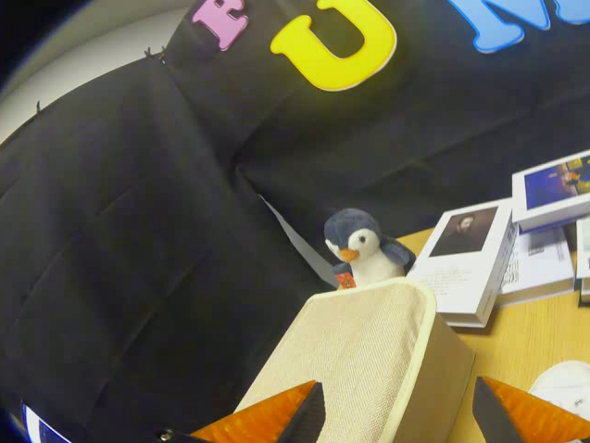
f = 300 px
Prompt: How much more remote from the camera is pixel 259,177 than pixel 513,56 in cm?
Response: 71.1cm.

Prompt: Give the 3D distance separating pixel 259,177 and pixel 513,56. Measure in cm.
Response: 89.7cm.

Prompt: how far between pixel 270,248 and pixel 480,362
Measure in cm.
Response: 92.8cm.

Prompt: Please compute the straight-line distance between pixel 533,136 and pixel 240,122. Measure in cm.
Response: 86.7cm.

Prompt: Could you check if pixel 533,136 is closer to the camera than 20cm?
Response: No.

